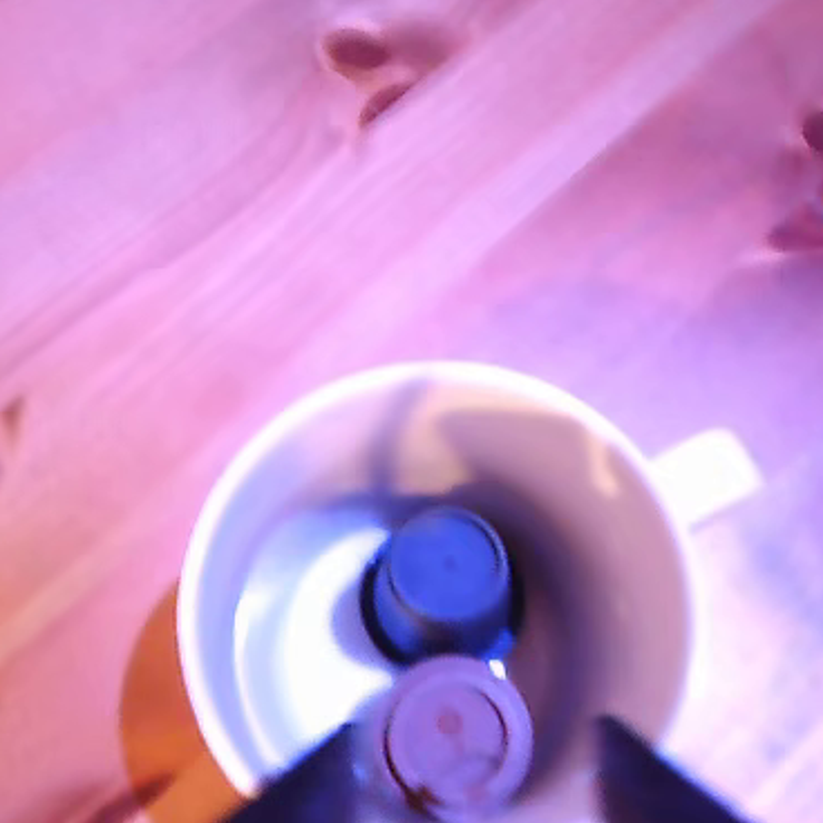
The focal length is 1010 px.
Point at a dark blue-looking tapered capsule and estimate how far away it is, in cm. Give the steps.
Pixel: (443, 573)
Edge pixels: (440, 506), (440, 654)
Apparent span = 654 - 506 = 148 px
Actual span ≈ 3.1 cm
Depth = focal length * actual span / apparent span = 1010 * 3.1 / 148 = 21.2 cm
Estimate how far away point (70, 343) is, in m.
0.247
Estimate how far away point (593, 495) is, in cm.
17.9
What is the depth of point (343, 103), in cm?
26.8
